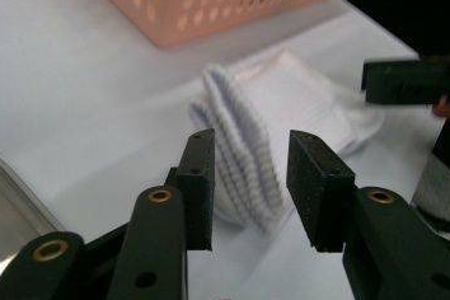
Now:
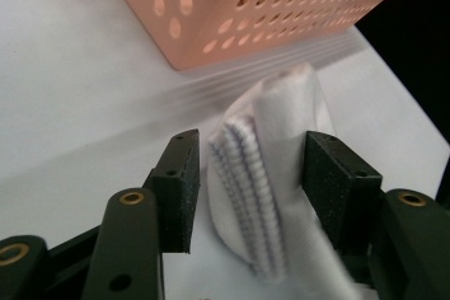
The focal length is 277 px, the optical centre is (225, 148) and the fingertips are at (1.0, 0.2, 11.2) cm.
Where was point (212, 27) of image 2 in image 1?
[177, 3]
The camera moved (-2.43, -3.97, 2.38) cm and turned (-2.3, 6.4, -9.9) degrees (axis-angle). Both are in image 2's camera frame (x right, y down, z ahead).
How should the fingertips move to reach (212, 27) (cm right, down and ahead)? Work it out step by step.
In image 1: (177, 3)
Lens distortion: small
Corrected for the turn = (177, 3) rotated by (2.3, -6.4, 9.9) degrees = (171, -24)
Disparity in y = -24 - 27 = -51 px
Pixels from centre = -24 - 148 = -172 px
Depth = (focal length * move down - pixels from centre * move ahead) / disparity = (277 * (-3.97) - (-172) * 2.38) / (-51) = (-1099.69 - (-409.36)) / (-51) = -690.33 / (-51) = 13.5 cm
Right of the camera = (x - centre x) * depth / focal length = (212 - 225) * 13.5 / 277 = -0.6 cm
Down from the camera = (y - centre y) * depth / focal length = (27 - 148) * 13.5 / 277 = -5.9 cm
From the fingertips = (right, down, depth) - fingertips = (-0.6, -5.9, 13.5) - (1.0, 0.2, 11.2) = (-1.6, -6.1, 2.3) cm
If I closed now, would that point be between the fingertips? no
